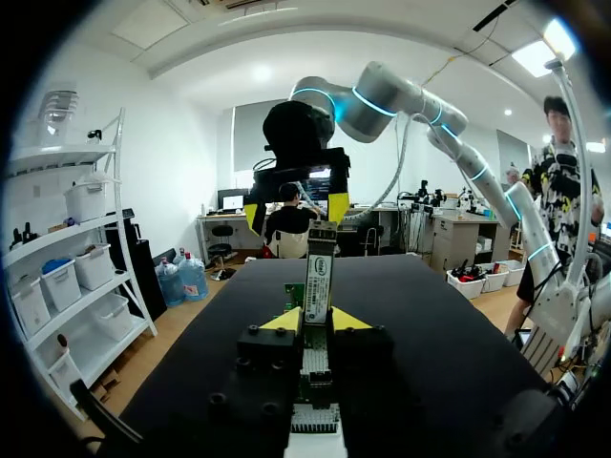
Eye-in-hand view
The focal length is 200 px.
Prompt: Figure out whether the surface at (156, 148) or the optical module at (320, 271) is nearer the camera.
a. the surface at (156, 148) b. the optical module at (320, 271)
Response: b

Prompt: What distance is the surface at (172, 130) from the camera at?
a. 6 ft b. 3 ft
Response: a

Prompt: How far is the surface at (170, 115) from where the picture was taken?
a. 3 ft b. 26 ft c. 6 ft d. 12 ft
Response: c

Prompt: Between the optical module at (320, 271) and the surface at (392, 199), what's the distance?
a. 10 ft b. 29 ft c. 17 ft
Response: a

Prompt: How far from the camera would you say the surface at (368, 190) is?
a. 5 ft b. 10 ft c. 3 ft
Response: b

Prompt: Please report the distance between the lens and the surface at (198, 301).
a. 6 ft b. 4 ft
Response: a

